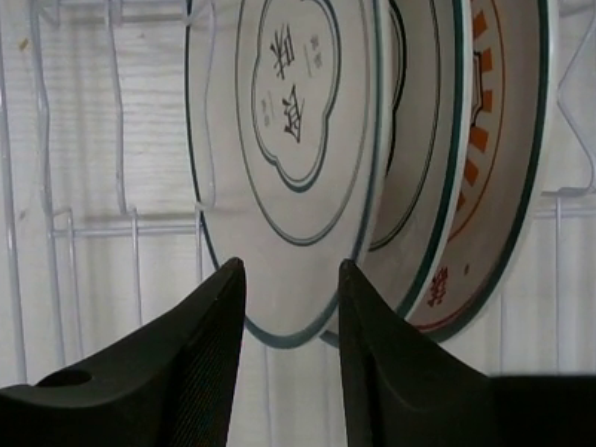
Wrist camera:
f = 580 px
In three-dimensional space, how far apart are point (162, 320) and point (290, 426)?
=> ~24 centimetres
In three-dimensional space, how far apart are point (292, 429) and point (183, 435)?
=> ~26 centimetres
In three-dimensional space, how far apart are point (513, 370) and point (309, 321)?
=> ~18 centimetres
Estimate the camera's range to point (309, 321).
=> ~19 centimetres
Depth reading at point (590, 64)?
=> ~30 centimetres
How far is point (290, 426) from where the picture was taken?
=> ~32 centimetres
